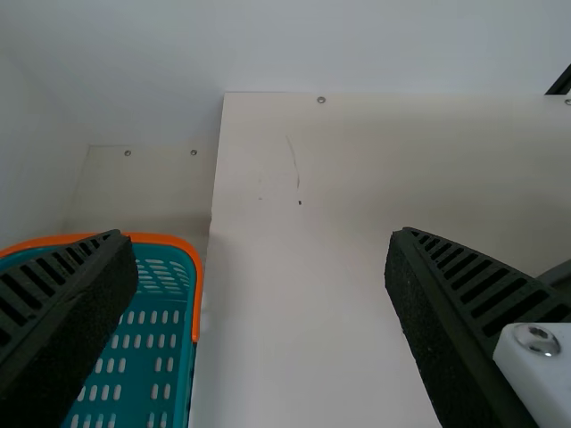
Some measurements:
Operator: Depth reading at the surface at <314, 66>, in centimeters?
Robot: Roughly 55.6 cm.
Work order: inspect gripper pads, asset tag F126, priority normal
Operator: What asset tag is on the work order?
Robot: The asset tag is F126.
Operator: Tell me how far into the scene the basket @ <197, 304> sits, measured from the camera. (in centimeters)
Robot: Roughly 35.9 cm.
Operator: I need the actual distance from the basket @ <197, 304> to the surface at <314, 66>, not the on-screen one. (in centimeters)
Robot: Roughly 40.5 cm.
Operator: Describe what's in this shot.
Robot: Two black ribbed gripper fingers over a plain pale surface, with a teal and orange plastic basket at the lower left and a white wall behind.
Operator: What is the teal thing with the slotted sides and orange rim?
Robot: It's a plastic basket.
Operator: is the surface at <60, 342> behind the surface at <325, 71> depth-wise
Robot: Nope.
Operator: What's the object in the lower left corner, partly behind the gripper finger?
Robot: a plastic basket
